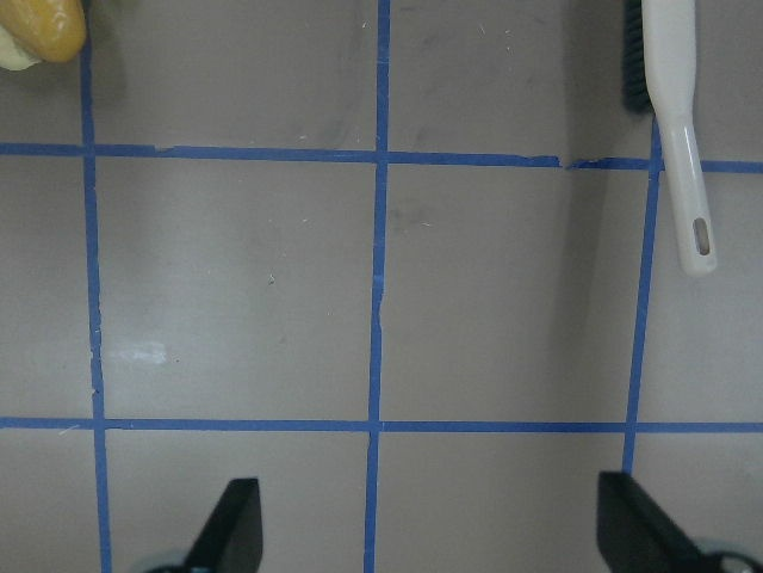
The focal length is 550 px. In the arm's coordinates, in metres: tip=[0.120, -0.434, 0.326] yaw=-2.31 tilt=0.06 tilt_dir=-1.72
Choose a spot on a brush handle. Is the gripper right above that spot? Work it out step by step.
Brush handle: pixel (669, 18)
Going straight down, the gripper lands at: (383, 327)
Gap right in the picture ≈ 0.216 m
Gap up in the picture ≈ 0.235 m
Picture right, in the arm's axes = (cos(yaw), sin(yaw)) = (cos(-2.31), sin(-2.31)) = (-0.674, -0.739)
Picture up, in the arm's axes = (-sin(yaw), cos(yaw)) = (0.739, -0.674)
Move = gap right × picture right + gap up × picture up = 0.216 × (-0.674, -0.739) + 0.235 × (0.739, -0.674) = (0.028, -0.318) m
New position = tip + move = (0.120, -0.434) + (0.028, -0.318) = (0.148, -0.752) m
Distance to move = √(0.028² + (-0.318)²) = 0.319 m
Lined up (within 0.02 m)? 0.319 ≥ 0.02, so no
